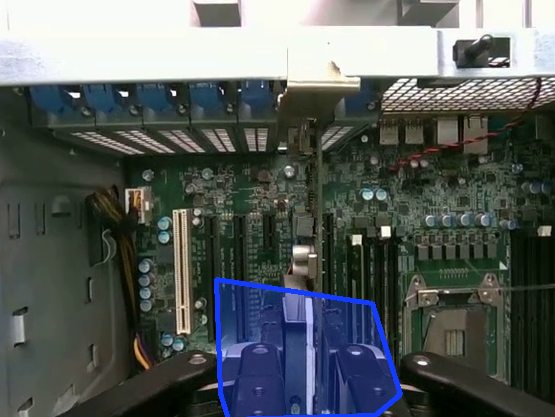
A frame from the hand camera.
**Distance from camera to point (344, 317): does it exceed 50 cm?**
No

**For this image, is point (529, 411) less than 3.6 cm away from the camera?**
No

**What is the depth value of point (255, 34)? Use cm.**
Approx. 12.1 cm

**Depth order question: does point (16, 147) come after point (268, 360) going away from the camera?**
Yes

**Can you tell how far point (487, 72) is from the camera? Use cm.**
Approx. 12.6 cm

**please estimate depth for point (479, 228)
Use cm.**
Approx. 27.8 cm

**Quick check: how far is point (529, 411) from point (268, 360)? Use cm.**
Approx. 6.0 cm

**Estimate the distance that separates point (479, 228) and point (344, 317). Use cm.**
Approx. 12.0 cm

